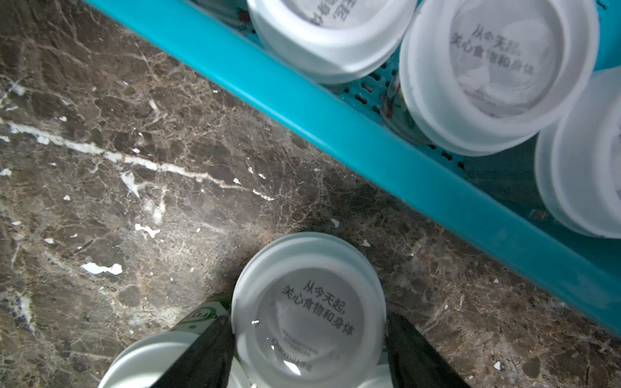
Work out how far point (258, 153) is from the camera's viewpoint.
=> 0.163m from the camera.
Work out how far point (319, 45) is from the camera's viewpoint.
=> 0.082m from the camera.
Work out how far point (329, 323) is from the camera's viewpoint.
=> 0.096m from the camera.
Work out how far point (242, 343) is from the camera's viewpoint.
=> 0.092m from the camera.
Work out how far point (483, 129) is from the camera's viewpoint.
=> 0.087m from the camera.
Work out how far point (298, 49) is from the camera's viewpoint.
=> 0.085m from the camera.
